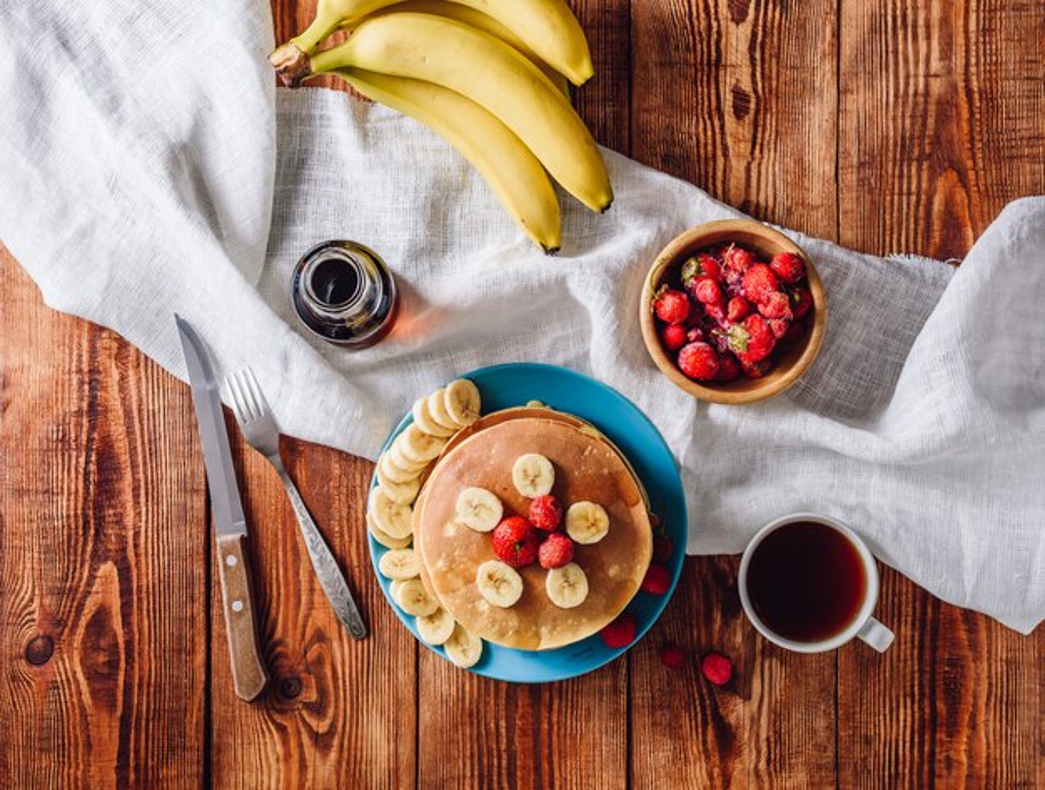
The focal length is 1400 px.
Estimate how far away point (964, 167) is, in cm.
93.3
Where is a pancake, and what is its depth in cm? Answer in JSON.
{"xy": [570, 486], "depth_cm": 86.2}
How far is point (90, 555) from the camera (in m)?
0.95
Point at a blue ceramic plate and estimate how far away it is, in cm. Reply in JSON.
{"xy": [648, 470], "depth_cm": 89.9}
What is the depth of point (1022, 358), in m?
0.91
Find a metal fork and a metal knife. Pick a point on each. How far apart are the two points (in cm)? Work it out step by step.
Metal fork: at (309, 531), depth ≈ 92.9 cm
Metal knife: at (224, 518), depth ≈ 93.2 cm
Offset across the image ≈ 5.8 cm
Depth offset = 93.2 - 92.9 = 0.3 cm
Distance = sqrt(offset across the image^2 + depth offset^2) = sqrt(5.8^2 + 0.3^2) = 5.8 cm
